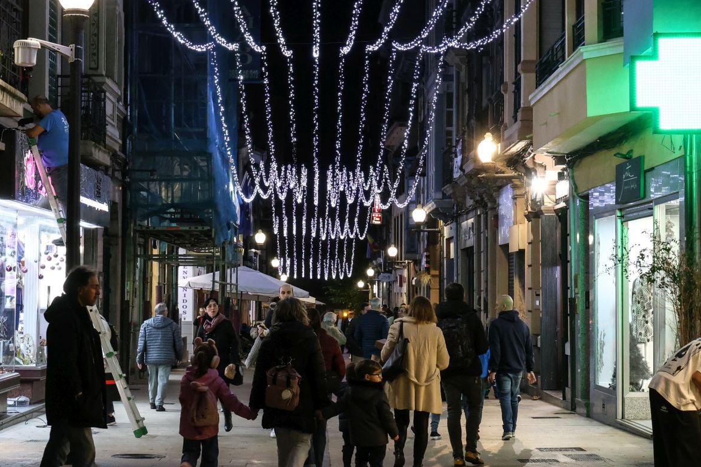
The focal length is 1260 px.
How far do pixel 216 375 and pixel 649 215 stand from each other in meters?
8.35

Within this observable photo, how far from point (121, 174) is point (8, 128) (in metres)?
11.3

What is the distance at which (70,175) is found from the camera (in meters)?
12.5

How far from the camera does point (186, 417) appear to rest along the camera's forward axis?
11203 mm

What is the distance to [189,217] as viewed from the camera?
98.6 feet

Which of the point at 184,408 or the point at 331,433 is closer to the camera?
the point at 184,408

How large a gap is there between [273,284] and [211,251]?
2634 mm

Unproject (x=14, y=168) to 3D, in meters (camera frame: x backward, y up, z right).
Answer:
(-16.99, 0.88, -4.57)

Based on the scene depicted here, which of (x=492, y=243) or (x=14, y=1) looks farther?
(x=492, y=243)

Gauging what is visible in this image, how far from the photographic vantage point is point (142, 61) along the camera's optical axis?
31.7 meters

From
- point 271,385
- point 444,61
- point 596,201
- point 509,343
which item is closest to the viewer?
point 271,385

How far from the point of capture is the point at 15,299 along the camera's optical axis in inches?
758

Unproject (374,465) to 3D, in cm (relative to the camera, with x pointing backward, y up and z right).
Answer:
(-1132, -207, 21)

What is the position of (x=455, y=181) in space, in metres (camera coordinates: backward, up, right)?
(-37.09, 1.52, 3.09)

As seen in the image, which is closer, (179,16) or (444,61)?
(179,16)

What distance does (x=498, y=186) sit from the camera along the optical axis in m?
31.0

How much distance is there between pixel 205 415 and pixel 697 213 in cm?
655

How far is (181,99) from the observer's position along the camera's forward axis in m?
32.3

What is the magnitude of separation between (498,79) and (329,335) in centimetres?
1720

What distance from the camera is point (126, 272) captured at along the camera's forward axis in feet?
95.1

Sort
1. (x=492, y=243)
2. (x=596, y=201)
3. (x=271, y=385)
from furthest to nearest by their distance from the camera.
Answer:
(x=492, y=243)
(x=596, y=201)
(x=271, y=385)

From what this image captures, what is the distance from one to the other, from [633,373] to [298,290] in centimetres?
1971

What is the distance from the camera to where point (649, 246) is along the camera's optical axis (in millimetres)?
17602
